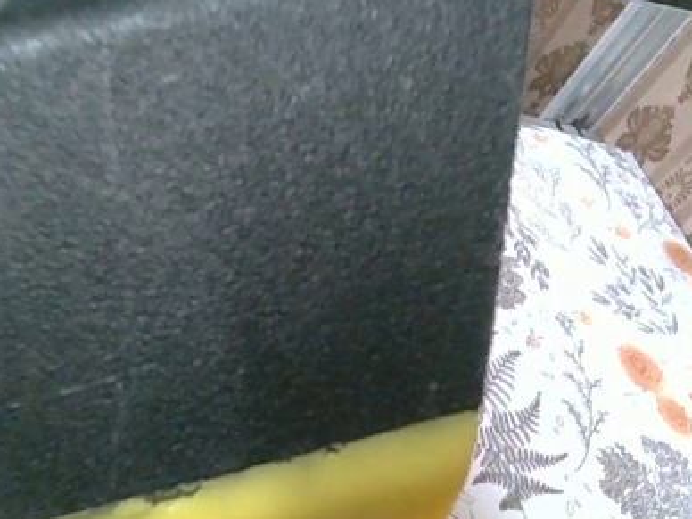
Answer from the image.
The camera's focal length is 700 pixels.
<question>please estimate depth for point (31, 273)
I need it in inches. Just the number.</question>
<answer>1.5</answer>
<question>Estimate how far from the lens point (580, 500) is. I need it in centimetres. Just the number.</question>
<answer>39.3</answer>
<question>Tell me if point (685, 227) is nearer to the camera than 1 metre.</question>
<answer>Yes</answer>
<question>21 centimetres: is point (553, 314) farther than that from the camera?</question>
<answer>Yes</answer>
